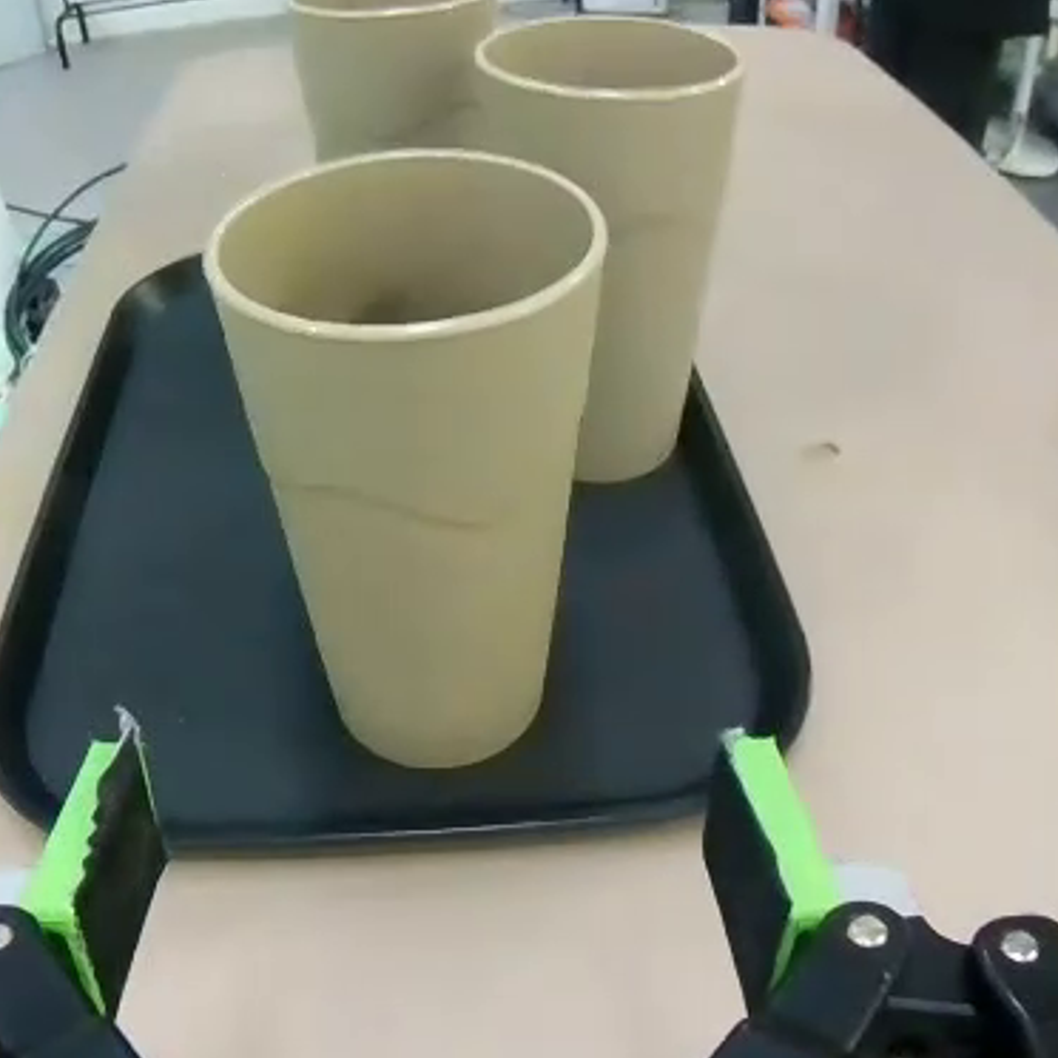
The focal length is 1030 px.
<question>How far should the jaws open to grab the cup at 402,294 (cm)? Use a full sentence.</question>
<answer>The width of the cup at 402,294 is 7.0 centimeters.</answer>
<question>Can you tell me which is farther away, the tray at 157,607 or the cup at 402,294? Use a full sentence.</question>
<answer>Looking at the tray at 157,607 and the cup at 402,294, the one further back is the tray.</answer>
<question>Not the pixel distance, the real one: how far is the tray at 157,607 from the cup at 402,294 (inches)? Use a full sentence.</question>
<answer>The straight-line distance between the tray at 157,607 and the cup at 402,294 is 6.0 inches.</answer>
